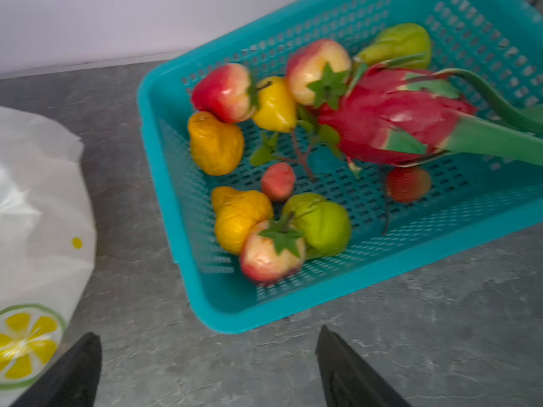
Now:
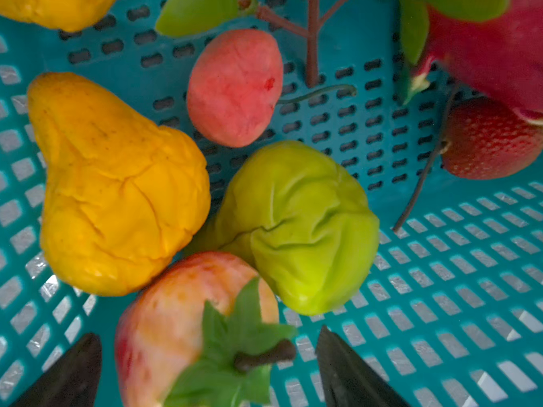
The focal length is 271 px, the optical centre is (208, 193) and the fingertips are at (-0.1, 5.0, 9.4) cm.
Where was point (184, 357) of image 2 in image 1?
[263, 229]
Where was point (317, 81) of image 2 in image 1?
[316, 179]
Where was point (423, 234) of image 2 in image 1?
[399, 234]
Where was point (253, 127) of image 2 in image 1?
[284, 186]
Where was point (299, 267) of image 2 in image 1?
[306, 220]
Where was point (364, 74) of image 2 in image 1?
[337, 174]
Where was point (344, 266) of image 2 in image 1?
[327, 218]
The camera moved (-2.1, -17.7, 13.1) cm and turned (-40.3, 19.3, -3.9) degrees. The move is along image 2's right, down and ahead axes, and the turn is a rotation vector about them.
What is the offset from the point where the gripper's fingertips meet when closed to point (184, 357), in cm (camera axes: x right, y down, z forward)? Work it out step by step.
Match in image 1: (263, 229)
Lens distortion: small
Corrected for the turn = (263, 229) rotated by (40.3, -19.3, 3.9) degrees = (173, 19)
Shift in y = 19 - 357 = -338 px
Pixels from centre = 19 - 193 = -174 px
Depth = (focal length × move down - pixels from centre × move ahead) / shift = (271 × (-17.7) - (-174) × 13.1) / (-338) = (-4796.7 - (-2279.4)) / (-338) = -2517.3 / (-338) = 7.4 cm
Right of the camera ≈ -0.7 cm
Down from the camera ≈ 4.3 cm
Offset = (right, down, depth) - fingertips = (-0.7, 4.3, 7.4) - (-0.1, 5.0, 9.4) = (-0.6, -0.7, -2.0) cm
Between the fingers? maybe
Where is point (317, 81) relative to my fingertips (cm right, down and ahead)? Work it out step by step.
Match in image 1: (316, 179)
Lens distortion: small
Corrected for the turn = (316, 179) rotated by (40.3, -19.3, 3.9) degrees = (243, -43)
Shift in y = -43 - 81 = -124 px
Pixels from centre = -43 - 193 = -236 px
Depth = (focal length × move down - pixels from centre × move ahead) / shift = (271 × (-17.7) - (-236) × 13.1) / (-124) = (-4796.7 - (-3091.6)) / (-124) = -1705.1 / (-124) = 13.8 cm
Right of the camera ≈ 5.6 cm
Down from the camera ≈ -5.3 cm
Offset = (right, down, depth) - fingertips = (5.6, -5.3, 13.8) - (-0.1, 5.0, 9.4) = (5.7, -10.3, 4.4) cm
Between the fingers? no
